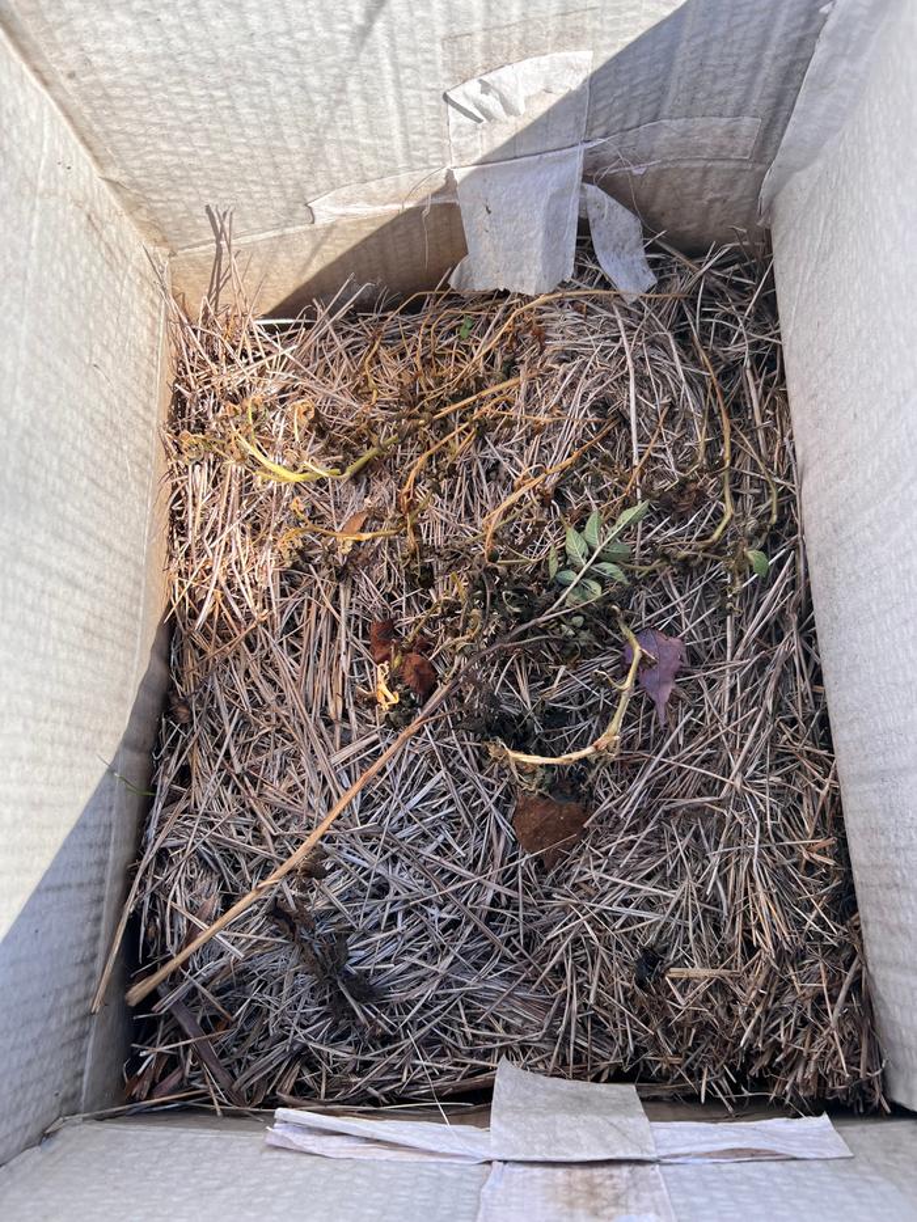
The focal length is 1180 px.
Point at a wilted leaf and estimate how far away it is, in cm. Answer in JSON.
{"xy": [658, 666], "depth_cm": 63.2}
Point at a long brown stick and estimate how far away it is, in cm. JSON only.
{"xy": [291, 859], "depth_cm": 63.0}
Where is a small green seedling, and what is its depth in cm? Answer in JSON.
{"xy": [594, 555], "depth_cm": 62.6}
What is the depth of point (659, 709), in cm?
62.9
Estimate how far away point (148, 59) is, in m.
0.574
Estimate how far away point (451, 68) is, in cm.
59.4
